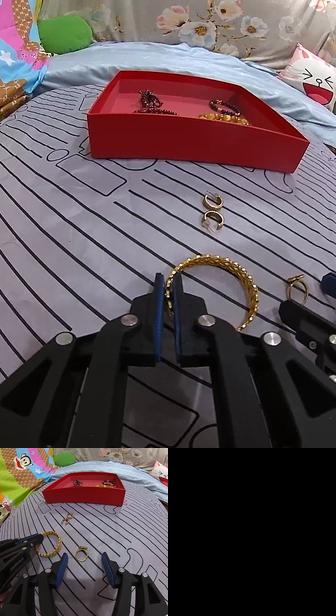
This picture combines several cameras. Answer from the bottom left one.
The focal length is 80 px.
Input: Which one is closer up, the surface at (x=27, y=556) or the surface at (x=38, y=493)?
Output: surface at (x=27, y=556)
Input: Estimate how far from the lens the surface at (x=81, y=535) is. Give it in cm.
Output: 15.5
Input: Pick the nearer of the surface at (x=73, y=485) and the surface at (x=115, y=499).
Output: surface at (x=115, y=499)
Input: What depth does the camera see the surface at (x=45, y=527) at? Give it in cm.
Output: 17.9
